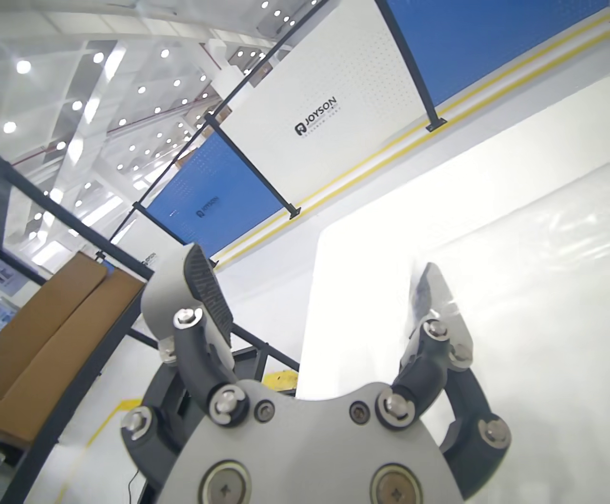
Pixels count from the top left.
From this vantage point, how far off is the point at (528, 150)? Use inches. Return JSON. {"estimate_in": 10.3}
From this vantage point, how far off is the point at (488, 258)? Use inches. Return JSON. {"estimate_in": 8.4}
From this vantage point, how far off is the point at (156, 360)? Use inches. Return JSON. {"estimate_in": 79.4}
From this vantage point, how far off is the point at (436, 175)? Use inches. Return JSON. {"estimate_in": 13.7}
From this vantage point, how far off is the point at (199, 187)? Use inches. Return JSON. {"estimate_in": 88.2}
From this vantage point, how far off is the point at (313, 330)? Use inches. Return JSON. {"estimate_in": 11.7}
